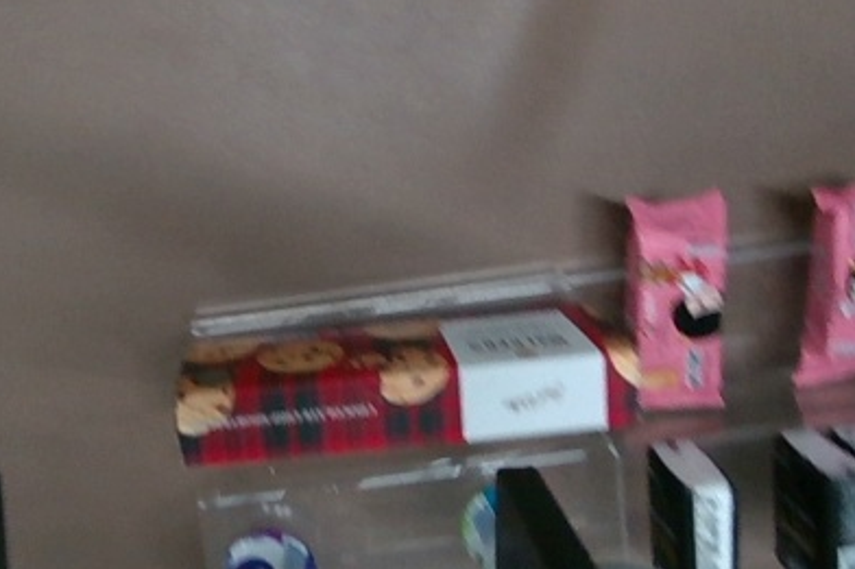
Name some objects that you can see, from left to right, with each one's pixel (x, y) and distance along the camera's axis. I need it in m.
1. red cookie box: [550, 369], 0.421 m
2. pink snack packet: [677, 249], 0.464 m

